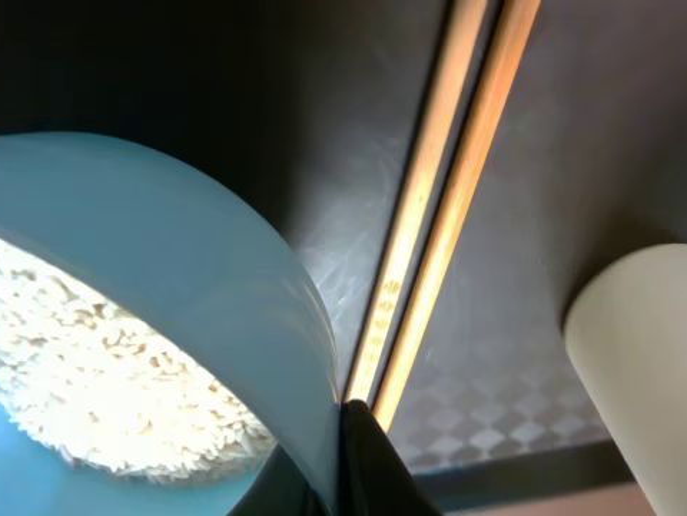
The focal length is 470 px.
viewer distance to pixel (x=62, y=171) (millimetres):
64
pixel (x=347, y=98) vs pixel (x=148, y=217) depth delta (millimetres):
54
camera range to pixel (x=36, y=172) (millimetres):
61
